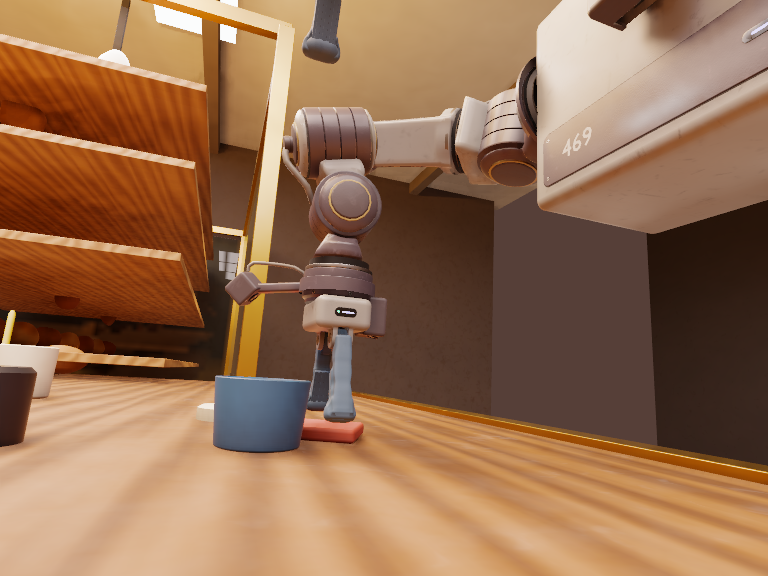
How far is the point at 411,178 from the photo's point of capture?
5180mm

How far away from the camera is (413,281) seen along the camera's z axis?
201.59 inches

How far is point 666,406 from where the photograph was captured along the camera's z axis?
19.916 ft

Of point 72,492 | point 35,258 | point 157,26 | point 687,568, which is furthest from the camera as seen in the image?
point 157,26

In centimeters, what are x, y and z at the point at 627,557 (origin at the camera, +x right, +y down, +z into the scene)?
(9.5, 10.5, 17.8)

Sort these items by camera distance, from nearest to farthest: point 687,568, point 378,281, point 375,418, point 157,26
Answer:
point 687,568 < point 375,418 < point 157,26 < point 378,281

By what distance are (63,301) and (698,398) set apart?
666.2 centimetres

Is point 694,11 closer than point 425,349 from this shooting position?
Yes

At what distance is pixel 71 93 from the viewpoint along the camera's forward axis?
1.70m

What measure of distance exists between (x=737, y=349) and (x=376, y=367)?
4.25m

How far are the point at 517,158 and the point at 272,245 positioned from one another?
4.34 metres

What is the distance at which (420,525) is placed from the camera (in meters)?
0.20

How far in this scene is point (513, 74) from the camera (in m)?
3.34

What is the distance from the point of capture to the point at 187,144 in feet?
6.68

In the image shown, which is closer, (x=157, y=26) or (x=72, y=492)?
(x=72, y=492)

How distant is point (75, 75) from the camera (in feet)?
5.22

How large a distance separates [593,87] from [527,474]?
32.0 centimetres

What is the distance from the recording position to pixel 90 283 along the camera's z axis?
2.08m

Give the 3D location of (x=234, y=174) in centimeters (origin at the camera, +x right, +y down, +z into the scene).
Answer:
(-152.3, -115.6, 463.1)

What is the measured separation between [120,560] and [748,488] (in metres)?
0.40

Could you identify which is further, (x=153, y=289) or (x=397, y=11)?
(x=397, y=11)

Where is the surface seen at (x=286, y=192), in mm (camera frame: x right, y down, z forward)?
(-1027, -1006, 4786)

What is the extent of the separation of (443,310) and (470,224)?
3.718 ft
